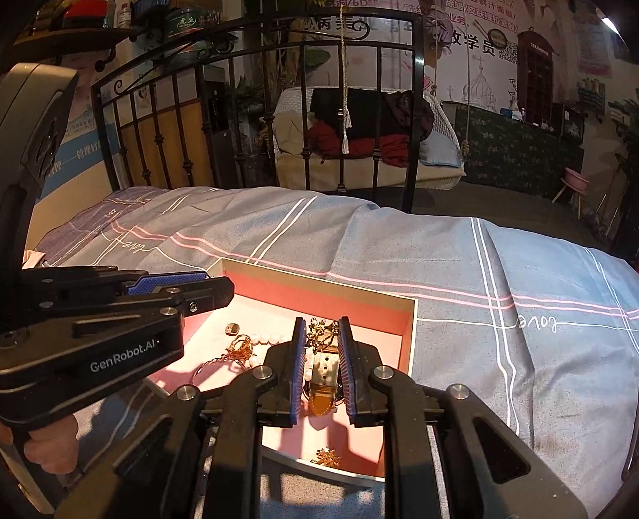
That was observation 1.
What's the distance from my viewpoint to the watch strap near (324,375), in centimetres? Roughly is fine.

Around 14 centimetres

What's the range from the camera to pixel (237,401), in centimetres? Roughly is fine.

Around 6 centimetres

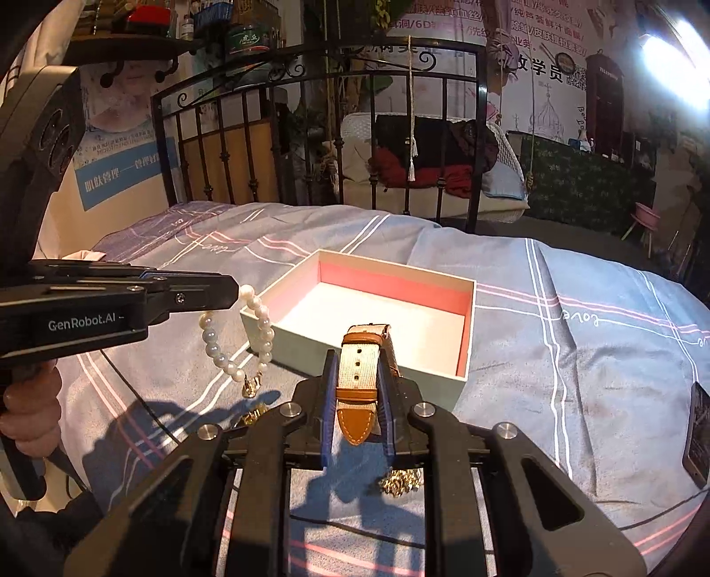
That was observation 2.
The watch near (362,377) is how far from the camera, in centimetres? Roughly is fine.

Around 11 centimetres

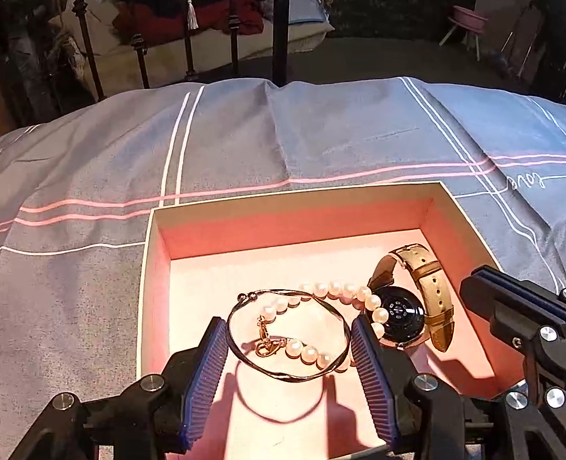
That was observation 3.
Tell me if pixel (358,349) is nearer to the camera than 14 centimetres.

Yep

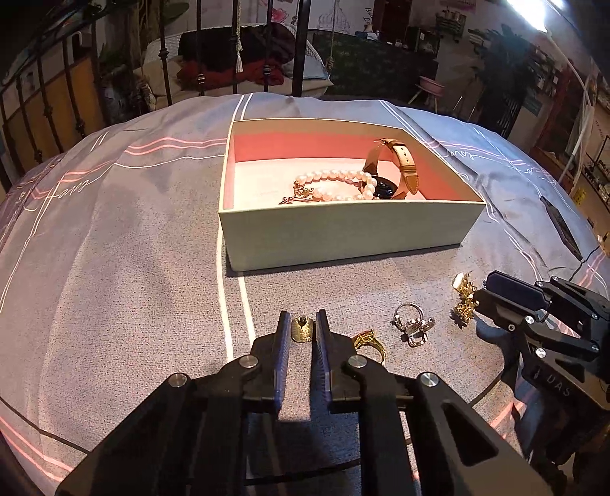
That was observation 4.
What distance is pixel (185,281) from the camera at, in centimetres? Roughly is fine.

Around 13 centimetres

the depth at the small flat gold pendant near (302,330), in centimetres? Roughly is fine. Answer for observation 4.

Around 12 centimetres

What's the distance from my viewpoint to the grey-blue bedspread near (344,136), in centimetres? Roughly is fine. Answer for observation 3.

Around 31 centimetres

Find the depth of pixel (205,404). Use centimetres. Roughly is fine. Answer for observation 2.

Around 20 centimetres

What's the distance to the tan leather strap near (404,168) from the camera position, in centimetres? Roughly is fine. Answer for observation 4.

Around 17 centimetres

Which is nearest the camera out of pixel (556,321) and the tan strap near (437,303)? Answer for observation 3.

Pixel (556,321)

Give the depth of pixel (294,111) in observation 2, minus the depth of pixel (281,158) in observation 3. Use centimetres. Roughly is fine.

162 centimetres

